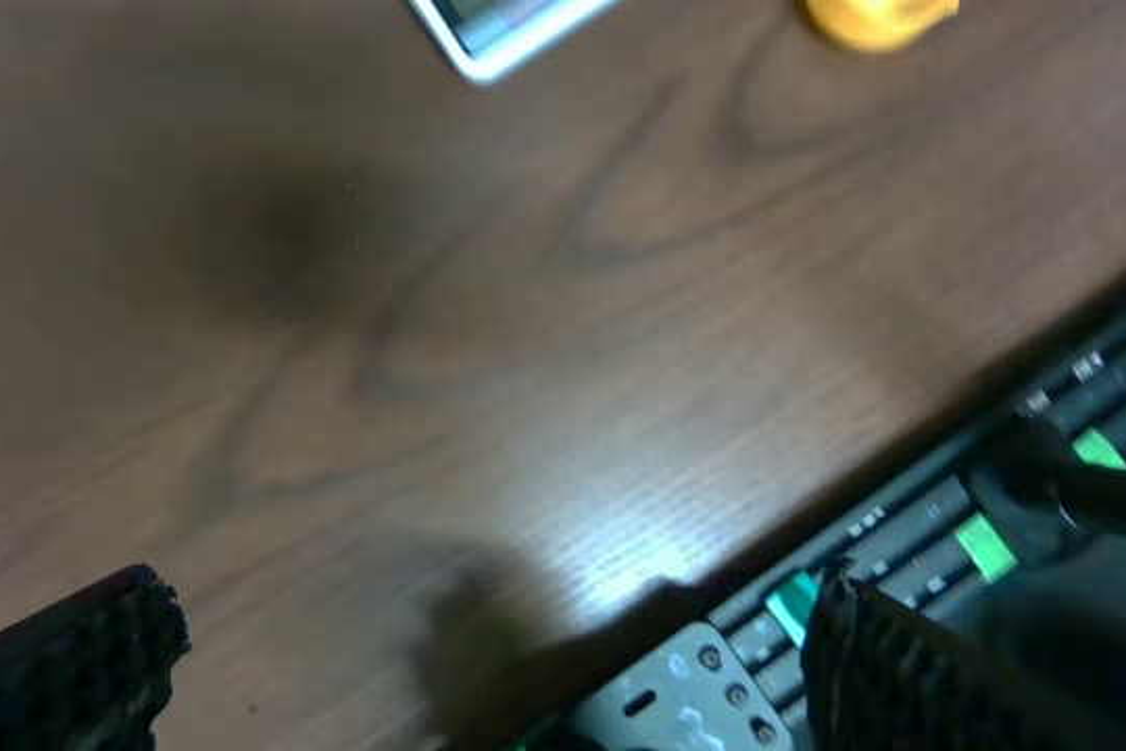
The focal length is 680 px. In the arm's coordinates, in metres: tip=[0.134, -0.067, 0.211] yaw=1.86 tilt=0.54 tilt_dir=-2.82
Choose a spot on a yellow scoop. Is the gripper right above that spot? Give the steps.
Yellow scoop: pixel (870, 34)
Going straight down, the gripper lands at: (503, 487)
Gap right in the picture: about 0.162 m
Gap up in the picture: about 0.205 m
Picture right, in the arm's axes = (cos(yaw), sin(yaw)) = (cos(1.86), sin(1.86)) = (-0.285, 0.958)
Picture up, in the arm's axes = (-sin(yaw), cos(yaw)) = (-0.958, -0.285)
Move = gap right * picture right + gap up * picture up = 0.162 * (-0.285, 0.958) + 0.205 * (-0.958, -0.285) = (-0.243, 0.097) m
Goal = tip + move = (0.134, -0.067) + (-0.243, 0.097) = (-0.109, 0.030) m
Length of the move = sqrt((-0.243)^2 + 0.097^2) = 0.262 m
Lined up (within 0.02 m)? 0.262 >= 0.02, so no
